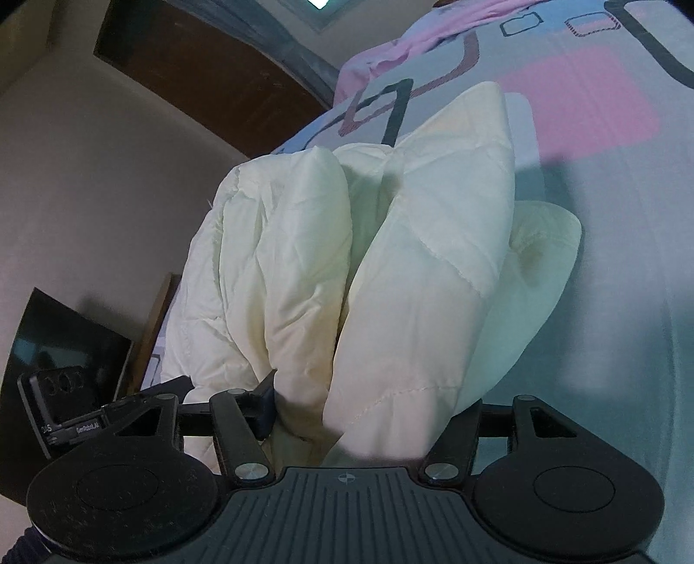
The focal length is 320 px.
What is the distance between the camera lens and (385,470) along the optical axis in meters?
0.058

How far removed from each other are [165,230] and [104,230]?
45.8cm

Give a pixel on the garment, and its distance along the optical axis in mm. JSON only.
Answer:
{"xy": [417, 243], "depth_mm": 88}

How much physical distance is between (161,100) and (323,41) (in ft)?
4.607

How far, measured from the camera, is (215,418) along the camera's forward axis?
7.7 centimetres

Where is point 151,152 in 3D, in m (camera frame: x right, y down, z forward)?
(-1.448, -1.078, 1.880)

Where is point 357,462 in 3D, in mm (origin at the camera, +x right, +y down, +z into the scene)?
(2, 41, 73)

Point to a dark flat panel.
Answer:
[52, 339]

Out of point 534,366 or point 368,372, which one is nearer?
point 368,372

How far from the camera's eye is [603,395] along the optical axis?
0.089 meters

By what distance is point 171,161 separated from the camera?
199.2cm

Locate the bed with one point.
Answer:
[629, 303]

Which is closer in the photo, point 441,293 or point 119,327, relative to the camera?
point 441,293

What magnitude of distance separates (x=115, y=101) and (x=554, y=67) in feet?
9.034

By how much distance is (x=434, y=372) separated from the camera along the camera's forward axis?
0.238ft

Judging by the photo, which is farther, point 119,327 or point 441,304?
point 119,327

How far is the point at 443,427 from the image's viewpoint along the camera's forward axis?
6.9cm

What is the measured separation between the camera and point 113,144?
168.0cm

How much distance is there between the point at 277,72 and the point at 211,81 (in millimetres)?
519

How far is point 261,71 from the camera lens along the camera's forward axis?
1607 mm
